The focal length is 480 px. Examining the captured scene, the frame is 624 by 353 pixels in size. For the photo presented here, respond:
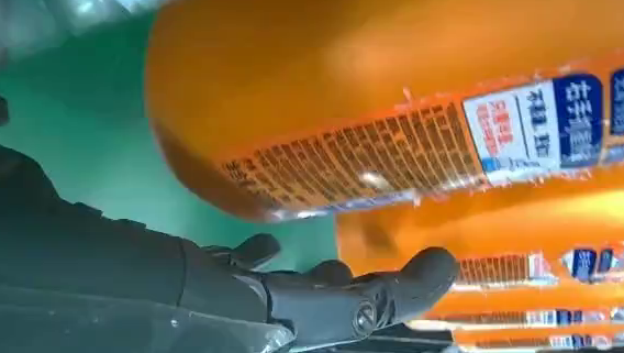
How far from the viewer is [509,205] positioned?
176mm

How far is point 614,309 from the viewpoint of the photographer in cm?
26.7

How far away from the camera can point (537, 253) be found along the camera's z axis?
185mm

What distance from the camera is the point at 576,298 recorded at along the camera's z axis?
0.262m

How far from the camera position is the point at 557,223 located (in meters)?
0.173

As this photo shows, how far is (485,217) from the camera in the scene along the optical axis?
180 millimetres

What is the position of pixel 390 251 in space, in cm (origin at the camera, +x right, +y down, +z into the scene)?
(3.4, 3.2, 20.2)

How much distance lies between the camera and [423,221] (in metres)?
0.189

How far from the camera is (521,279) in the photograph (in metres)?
0.202

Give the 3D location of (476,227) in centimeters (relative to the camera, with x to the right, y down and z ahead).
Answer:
(6.4, 2.0, 18.3)

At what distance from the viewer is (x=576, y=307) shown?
27.0cm
